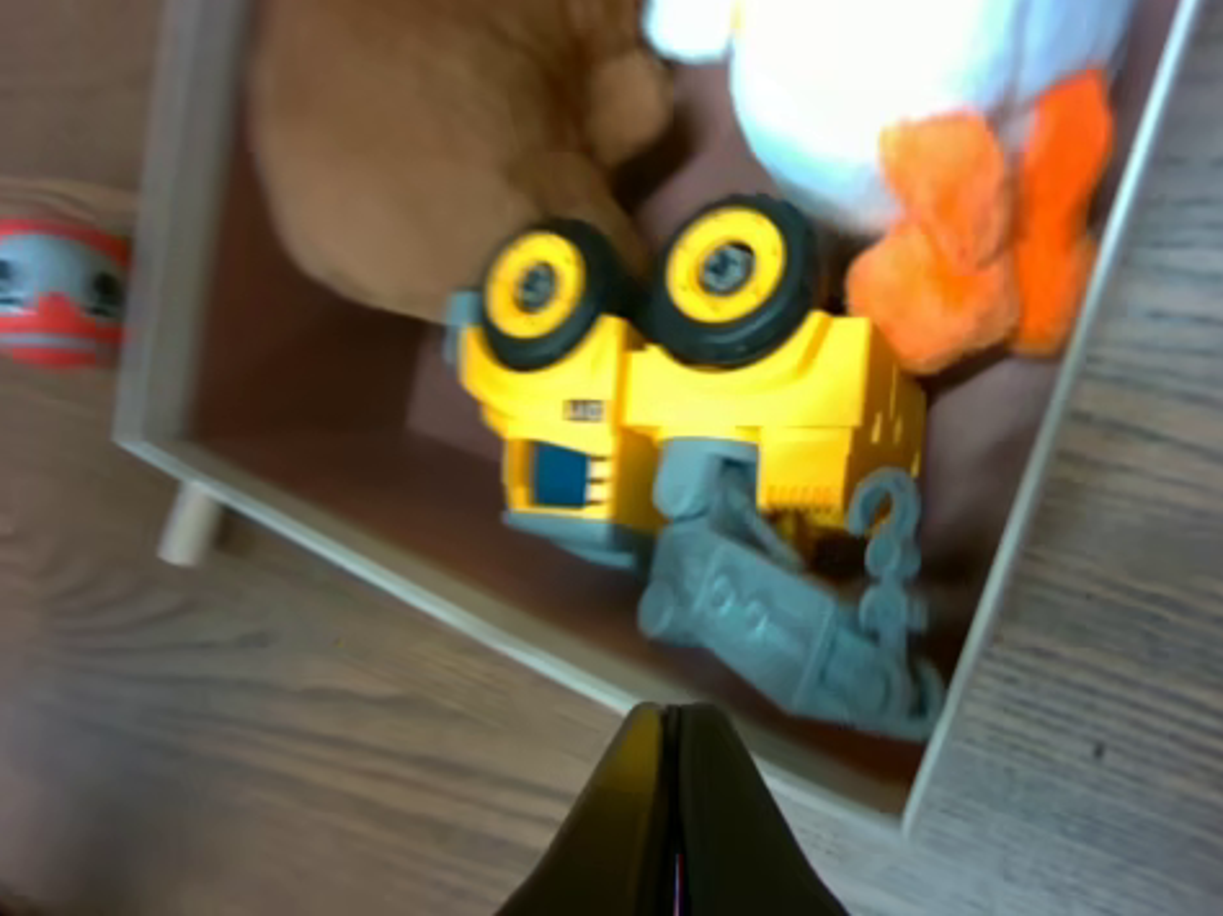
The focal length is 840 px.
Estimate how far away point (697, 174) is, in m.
0.224
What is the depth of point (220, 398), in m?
0.203
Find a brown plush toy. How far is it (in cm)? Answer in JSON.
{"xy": [457, 101], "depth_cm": 17.1}
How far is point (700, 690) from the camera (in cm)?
14.7
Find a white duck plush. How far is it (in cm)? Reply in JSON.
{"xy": [917, 91], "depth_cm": 13.7}
